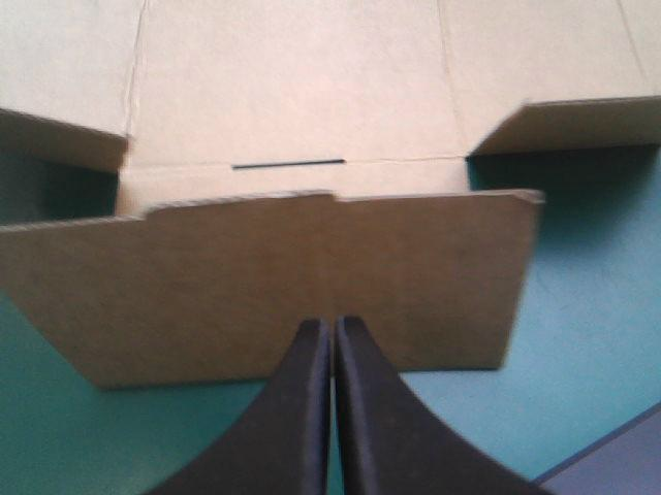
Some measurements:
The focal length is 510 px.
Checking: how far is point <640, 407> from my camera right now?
around 8.2 inches
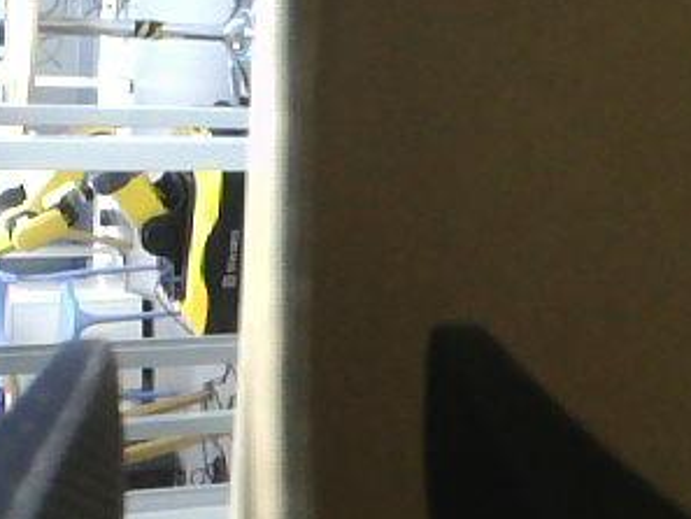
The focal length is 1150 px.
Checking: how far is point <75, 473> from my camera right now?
around 3.8 inches
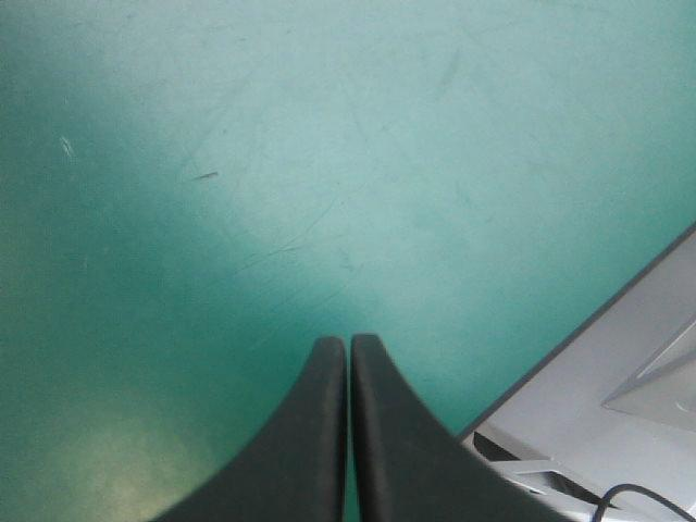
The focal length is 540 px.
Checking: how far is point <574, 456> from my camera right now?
around 7.1 inches
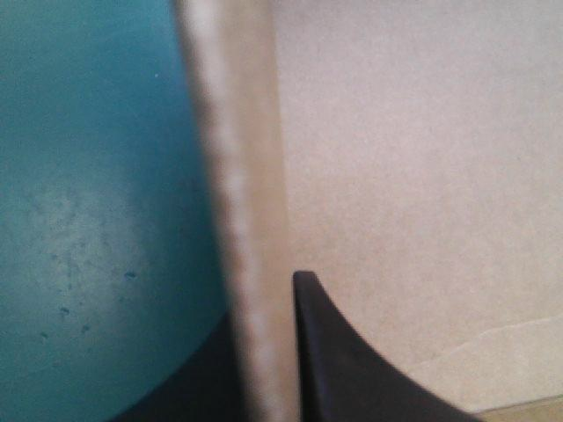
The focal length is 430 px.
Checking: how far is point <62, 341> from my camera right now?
around 7.0 inches
